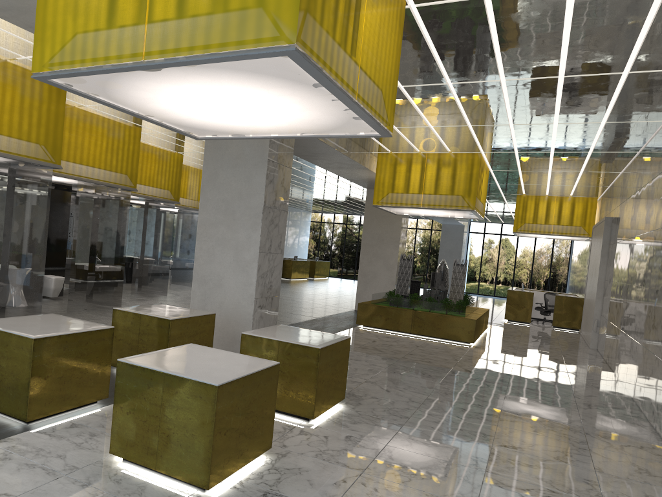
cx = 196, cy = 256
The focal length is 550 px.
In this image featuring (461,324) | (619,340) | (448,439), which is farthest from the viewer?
(461,324)

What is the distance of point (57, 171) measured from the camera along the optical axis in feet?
49.2

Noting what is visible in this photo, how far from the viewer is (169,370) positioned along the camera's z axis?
5.78 m

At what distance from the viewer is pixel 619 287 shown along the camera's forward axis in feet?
51.0

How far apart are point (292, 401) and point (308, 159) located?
11.0m

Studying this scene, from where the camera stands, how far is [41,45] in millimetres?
5928

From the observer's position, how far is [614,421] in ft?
32.1

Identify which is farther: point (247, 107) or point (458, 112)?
point (458, 112)

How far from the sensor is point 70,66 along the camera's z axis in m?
5.69

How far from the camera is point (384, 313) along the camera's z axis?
18.4m

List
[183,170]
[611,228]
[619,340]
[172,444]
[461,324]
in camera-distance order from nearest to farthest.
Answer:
1. [172,444]
2. [619,340]
3. [461,324]
4. [611,228]
5. [183,170]

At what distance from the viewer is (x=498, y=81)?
33.0 feet

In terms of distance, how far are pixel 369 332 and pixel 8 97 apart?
12.9m

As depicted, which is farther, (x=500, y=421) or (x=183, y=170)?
(x=183, y=170)

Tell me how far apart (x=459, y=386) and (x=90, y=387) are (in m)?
7.88

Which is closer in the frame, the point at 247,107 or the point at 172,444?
the point at 172,444

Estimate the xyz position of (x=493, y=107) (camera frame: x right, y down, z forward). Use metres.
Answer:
(6.33, -3.18, 11.76)

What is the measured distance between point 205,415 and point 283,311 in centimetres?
1630

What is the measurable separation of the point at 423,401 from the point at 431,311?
8.84 metres

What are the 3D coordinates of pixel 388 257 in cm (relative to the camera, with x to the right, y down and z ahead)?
(827, 4, 2377)

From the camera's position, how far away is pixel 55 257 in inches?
759

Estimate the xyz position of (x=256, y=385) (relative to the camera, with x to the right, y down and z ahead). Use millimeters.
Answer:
(659, 1435, 6168)

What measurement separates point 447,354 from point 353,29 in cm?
1195
